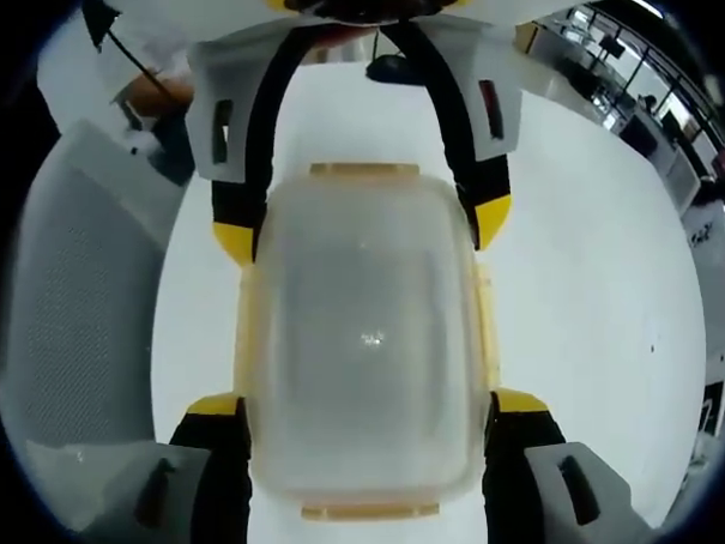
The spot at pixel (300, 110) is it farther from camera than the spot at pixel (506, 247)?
yes
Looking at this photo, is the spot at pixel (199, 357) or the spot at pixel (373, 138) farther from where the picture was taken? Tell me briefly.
The spot at pixel (373, 138) is the farther one.
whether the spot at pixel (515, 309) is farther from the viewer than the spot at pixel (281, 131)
no
